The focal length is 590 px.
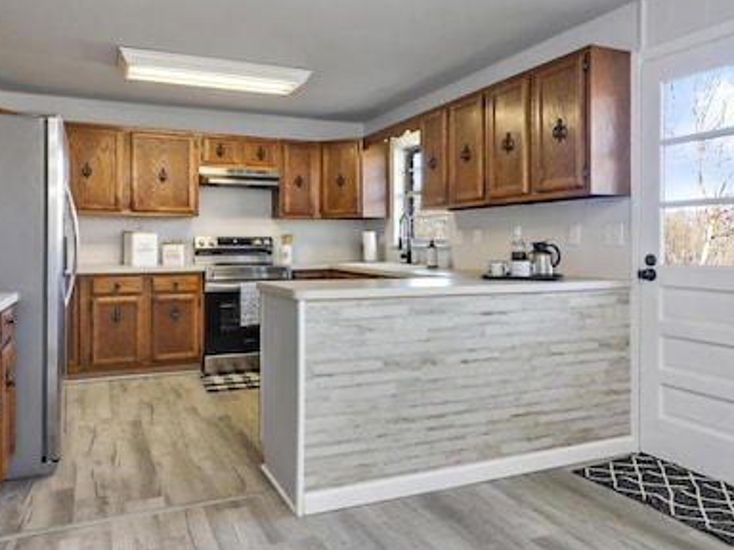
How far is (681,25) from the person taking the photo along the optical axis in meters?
2.92

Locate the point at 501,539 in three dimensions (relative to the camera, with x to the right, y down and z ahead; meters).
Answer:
(0.51, 1.01, 2.32)

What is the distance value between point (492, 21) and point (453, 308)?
1789mm

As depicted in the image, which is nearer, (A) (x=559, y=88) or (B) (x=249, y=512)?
(B) (x=249, y=512)

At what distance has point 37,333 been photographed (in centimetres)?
270

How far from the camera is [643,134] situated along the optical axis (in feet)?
10.3

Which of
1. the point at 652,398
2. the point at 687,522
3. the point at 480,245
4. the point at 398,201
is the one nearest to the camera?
the point at 687,522

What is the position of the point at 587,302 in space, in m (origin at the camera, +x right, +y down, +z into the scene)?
(1.15, 0.14, 3.14)

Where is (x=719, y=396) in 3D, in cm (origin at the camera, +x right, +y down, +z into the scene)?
(164, 56, 286)

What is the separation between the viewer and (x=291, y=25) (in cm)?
337

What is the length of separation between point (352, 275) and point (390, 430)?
2.55 meters

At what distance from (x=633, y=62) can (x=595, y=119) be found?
1.29ft

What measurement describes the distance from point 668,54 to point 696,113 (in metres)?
0.36

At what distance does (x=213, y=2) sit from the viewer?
3.01 metres

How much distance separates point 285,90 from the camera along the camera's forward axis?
441 cm

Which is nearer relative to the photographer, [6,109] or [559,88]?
[559,88]

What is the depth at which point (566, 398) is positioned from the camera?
10.1 feet

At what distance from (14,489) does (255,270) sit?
2.89m

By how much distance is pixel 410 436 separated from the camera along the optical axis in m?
2.69

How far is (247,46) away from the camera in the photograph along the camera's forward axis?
3.69 m

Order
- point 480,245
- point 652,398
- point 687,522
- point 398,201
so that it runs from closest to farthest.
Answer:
1. point 687,522
2. point 652,398
3. point 480,245
4. point 398,201

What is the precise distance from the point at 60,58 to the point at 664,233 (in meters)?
3.92

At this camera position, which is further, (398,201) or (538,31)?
(398,201)
